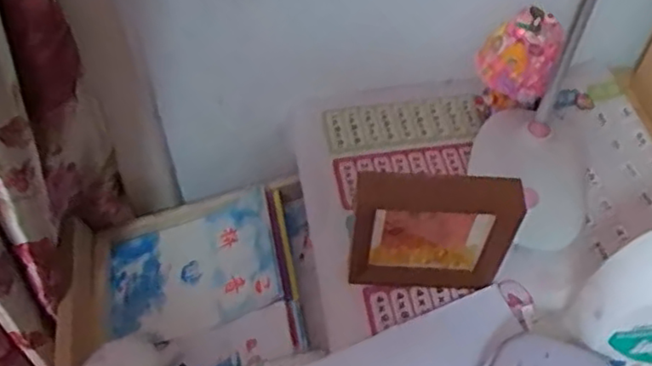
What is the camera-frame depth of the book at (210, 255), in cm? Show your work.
Opposite edges: (109, 313), (278, 246)
True size across the line of sight ≈ 18.6 cm
Size in pixels = sqrt((278 - 109)^2 + (313 - 246)^2) = 182 px
Focal length ≈ 630 px
Distance = focal length * true size / size in pixels = 630 * 18.6 / 182 = 64.4 cm
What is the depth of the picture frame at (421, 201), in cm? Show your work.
Opposite edges: (354, 212), (523, 220)
True size across the line of sight ≈ 13.3 cm
Size in pixels = sqrt((523 - 354)^2 + (220 - 212)^2) = 169 px
Distance = focal length * true size / size in pixels = 630 * 13.3 / 169 = 49.6 cm
